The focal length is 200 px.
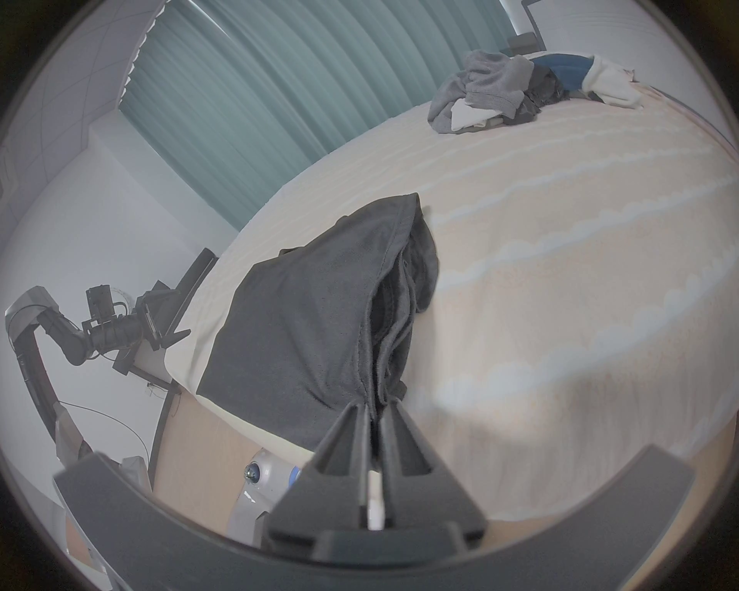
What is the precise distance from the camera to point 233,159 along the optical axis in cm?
146.3

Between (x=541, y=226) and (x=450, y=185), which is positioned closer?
(x=541, y=226)

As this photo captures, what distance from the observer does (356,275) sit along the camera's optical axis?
150mm

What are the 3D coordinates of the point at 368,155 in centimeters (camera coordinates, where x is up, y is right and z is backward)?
(39.0, -0.1, -48.6)

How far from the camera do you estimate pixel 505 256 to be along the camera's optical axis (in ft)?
0.39

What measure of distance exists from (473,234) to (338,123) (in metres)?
1.68

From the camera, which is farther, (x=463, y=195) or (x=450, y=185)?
(x=450, y=185)

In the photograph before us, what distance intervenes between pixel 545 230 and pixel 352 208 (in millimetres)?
255

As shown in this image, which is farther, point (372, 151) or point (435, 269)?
point (372, 151)

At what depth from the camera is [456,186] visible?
0.19m

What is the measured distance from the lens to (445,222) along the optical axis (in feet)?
0.55

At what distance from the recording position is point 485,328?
102 mm

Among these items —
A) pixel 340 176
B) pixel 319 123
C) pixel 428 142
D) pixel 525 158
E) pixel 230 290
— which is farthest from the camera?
pixel 319 123

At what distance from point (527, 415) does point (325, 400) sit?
0.11m

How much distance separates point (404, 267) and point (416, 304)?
25mm

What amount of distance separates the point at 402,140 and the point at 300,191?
445 mm

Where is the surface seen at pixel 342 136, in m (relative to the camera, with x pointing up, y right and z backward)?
(1.243, -0.205, -1.294)

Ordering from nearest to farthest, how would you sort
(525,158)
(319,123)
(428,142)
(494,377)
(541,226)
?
(494,377) → (541,226) → (525,158) → (428,142) → (319,123)

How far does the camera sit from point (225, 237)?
211.3 cm

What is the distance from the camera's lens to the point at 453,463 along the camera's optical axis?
7.3 centimetres

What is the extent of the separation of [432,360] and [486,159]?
9.71 inches

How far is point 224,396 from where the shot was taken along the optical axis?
0.563 ft

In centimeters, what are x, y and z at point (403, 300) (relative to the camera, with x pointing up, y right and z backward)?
(-0.3, 2.1, -11.8)
